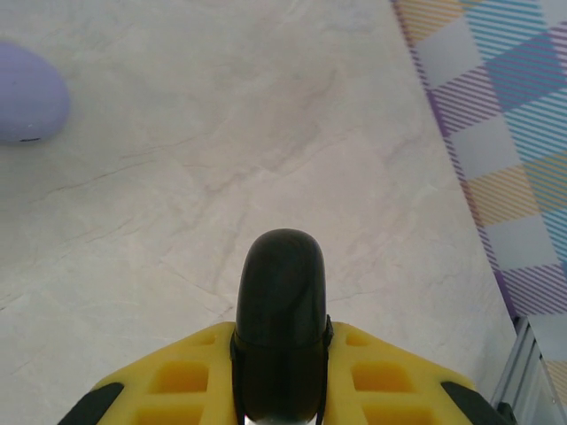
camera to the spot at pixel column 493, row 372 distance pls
47.6 cm
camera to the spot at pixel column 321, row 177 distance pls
33.3 cm
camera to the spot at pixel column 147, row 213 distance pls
21.4 cm
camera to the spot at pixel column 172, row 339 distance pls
20.5 cm
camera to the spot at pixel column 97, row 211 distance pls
19.5 cm
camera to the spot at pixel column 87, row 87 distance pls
20.9 cm
